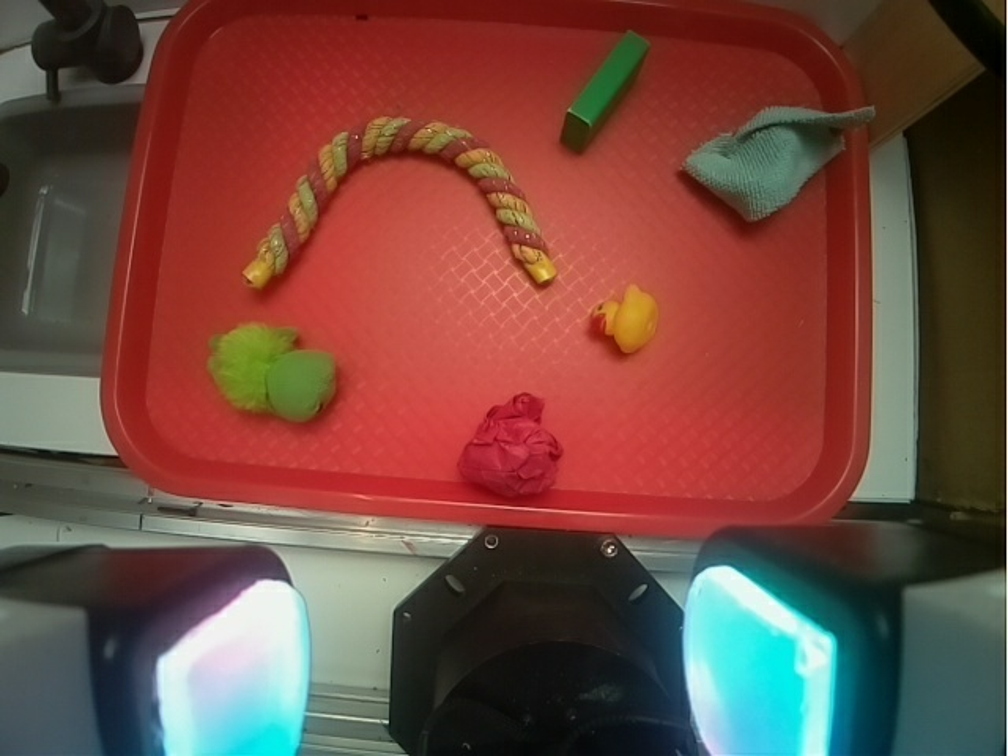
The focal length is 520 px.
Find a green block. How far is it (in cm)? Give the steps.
Position in the image: (607, 88)
Endpoints: (565, 147), (641, 36)
Apparent size = √((641 − 565)² + (147 − 36)²) = 135 px
True size ≈ 7.4 cm
Depth = focal length × true size / apparent size = 520 × 7.4 / 135 = 28.5 cm
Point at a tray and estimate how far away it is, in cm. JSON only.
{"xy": [474, 504], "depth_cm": 27.0}
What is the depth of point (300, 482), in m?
0.276
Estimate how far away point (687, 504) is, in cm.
27.7
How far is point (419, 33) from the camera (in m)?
0.299
